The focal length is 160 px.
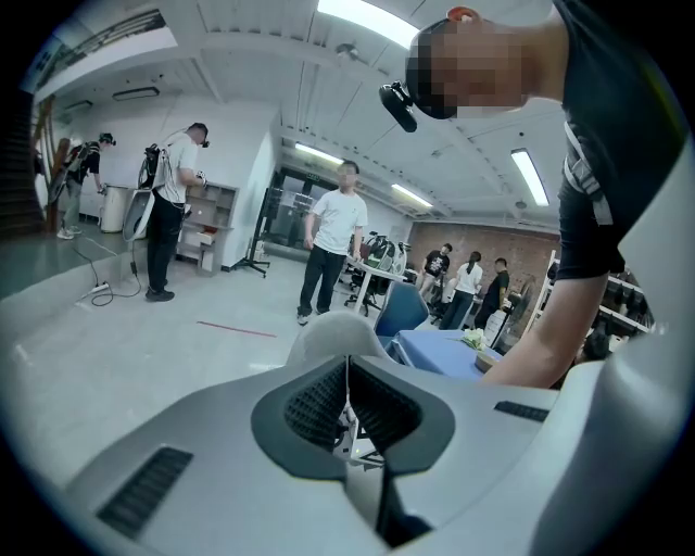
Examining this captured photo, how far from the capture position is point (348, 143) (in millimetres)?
2966

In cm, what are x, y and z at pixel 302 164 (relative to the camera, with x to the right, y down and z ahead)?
(-130.0, -327.5, 419.4)

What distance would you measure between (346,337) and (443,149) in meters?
3.37

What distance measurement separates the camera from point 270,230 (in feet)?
16.55

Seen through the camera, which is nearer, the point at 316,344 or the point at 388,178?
the point at 316,344

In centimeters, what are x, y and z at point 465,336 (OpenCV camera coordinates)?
(72.8, 37.1, 85.0)

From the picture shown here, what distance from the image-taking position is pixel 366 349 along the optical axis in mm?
451

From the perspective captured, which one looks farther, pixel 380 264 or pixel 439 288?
pixel 439 288

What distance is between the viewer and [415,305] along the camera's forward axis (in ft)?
4.05

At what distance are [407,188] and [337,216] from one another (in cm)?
325.7

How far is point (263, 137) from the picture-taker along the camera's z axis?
2.01 metres

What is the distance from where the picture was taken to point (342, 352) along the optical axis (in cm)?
39.5

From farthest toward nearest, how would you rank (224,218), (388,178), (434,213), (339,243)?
(434,213) → (388,178) → (224,218) → (339,243)

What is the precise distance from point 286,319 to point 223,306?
72.9 centimetres

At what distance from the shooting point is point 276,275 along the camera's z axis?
10.410 feet

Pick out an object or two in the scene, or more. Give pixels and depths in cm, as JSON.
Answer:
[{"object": "chair", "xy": [338, 331], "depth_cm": 38.6}, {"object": "blue table", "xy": [440, 353], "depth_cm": 62.9}]

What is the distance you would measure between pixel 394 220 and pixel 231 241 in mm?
4984

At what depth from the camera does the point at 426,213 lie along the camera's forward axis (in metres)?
5.12
